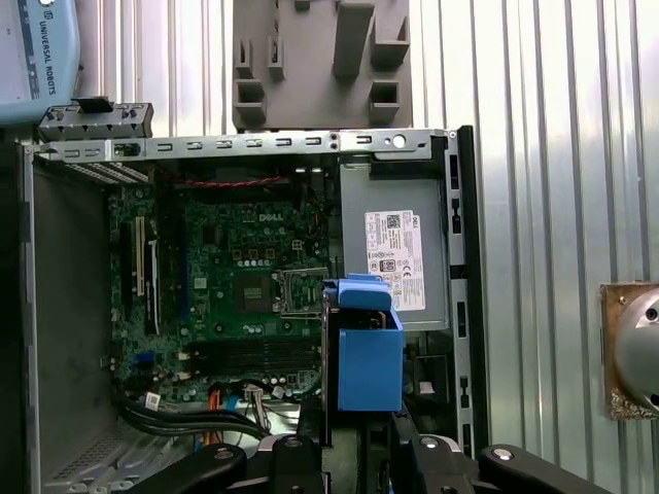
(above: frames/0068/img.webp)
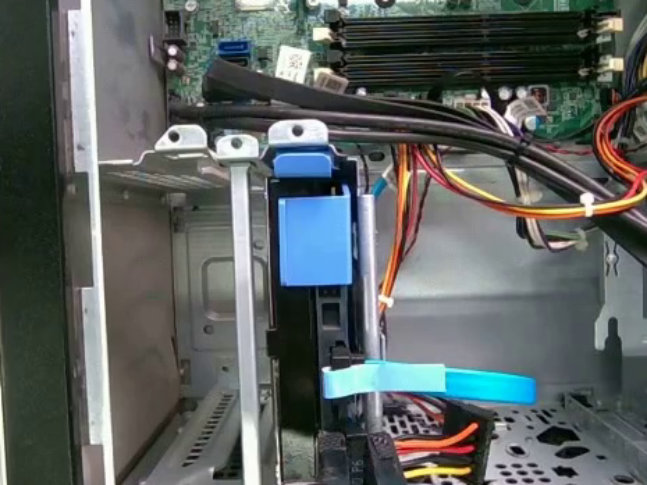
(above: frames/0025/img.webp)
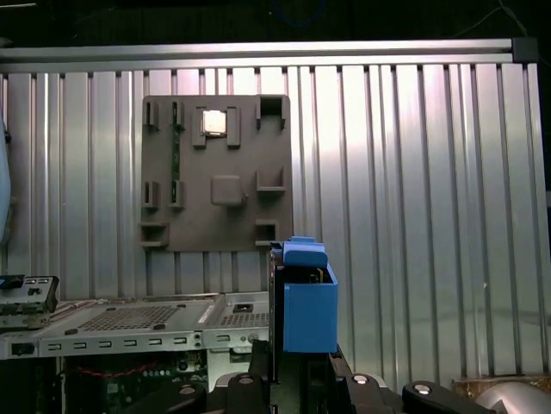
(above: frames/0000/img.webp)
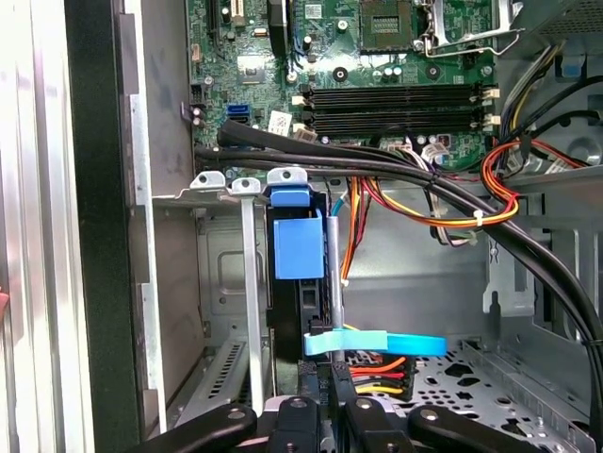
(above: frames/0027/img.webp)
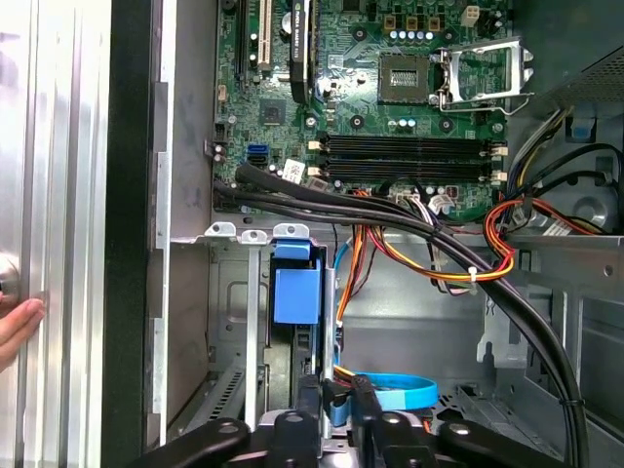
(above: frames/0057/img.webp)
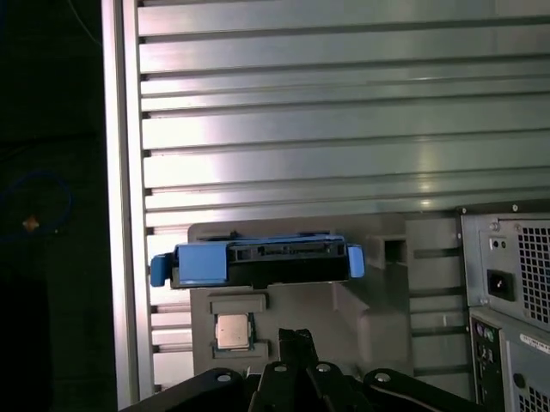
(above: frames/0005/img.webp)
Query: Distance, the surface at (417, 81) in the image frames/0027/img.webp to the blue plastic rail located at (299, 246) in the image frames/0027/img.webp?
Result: about 0.208 m
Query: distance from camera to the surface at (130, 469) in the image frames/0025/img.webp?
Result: about 0.215 m
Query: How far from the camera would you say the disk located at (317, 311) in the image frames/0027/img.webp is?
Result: about 0.167 m
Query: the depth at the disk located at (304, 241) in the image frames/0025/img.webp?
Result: about 0.161 m
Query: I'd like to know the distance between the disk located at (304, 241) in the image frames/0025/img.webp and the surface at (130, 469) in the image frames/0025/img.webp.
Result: about 0.126 m
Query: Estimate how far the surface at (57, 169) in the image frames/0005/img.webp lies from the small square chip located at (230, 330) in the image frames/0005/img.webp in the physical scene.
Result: about 1.092 m
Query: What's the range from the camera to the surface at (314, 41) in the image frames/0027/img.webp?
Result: about 0.297 m
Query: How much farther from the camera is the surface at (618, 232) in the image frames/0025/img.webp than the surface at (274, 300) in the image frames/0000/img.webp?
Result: 0.091 m
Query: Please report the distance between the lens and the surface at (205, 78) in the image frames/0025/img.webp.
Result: about 0.272 m
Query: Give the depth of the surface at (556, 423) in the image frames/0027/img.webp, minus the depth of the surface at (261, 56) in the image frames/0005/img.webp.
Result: -0.153 m
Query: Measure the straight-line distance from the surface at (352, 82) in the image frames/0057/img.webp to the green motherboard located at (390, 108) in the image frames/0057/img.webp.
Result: about 0.039 m
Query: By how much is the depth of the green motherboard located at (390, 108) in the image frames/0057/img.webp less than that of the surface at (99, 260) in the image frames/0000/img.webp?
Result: 0.140 m
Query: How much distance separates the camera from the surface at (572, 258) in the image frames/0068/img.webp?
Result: about 0.479 m
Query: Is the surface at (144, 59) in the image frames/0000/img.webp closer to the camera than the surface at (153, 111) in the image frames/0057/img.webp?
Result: no
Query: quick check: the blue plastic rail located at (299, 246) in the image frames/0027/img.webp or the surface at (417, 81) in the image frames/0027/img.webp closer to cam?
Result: the blue plastic rail located at (299, 246) in the image frames/0027/img.webp
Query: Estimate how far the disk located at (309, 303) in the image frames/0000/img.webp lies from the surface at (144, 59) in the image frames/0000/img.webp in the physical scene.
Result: about 0.481 m
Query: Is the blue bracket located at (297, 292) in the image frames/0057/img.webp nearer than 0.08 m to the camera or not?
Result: no
